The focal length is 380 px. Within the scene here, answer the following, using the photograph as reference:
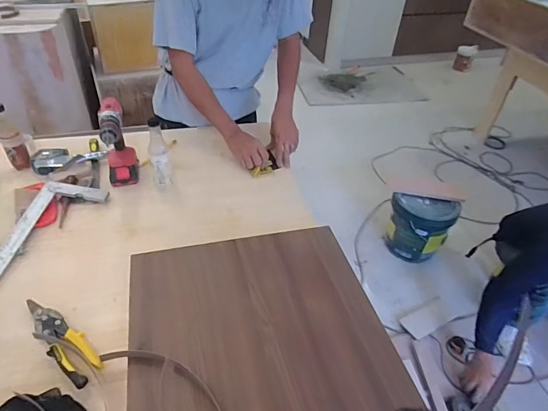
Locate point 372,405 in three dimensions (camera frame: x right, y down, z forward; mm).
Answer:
(152, 314, 620)

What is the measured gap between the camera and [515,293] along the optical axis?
1.403m

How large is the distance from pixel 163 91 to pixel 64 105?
3.510 ft

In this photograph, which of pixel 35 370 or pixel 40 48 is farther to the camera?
pixel 40 48

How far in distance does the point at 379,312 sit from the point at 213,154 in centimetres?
109.0

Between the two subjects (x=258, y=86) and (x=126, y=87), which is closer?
(x=258, y=86)

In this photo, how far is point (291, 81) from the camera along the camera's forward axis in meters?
1.172

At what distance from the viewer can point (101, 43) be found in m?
2.172

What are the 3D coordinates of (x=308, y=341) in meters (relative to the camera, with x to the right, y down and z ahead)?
(0.061, 0.245, 0.703)

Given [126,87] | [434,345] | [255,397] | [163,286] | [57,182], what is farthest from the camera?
[126,87]

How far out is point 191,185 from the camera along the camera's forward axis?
1024 millimetres

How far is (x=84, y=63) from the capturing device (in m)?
2.275

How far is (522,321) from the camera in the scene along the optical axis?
1405 millimetres

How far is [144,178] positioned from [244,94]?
0.448 meters

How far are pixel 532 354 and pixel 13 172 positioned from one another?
1.902m

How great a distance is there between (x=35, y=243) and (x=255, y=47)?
0.821 meters

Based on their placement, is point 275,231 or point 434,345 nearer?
point 275,231

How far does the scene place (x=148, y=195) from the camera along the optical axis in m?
0.996

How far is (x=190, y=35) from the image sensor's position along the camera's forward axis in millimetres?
1047

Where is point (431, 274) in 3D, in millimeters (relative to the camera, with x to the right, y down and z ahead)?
(687, 303, 1741)

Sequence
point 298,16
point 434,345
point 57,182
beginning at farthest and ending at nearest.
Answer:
point 434,345 → point 298,16 → point 57,182

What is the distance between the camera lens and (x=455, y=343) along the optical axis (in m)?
1.522

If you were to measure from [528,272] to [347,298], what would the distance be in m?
0.914
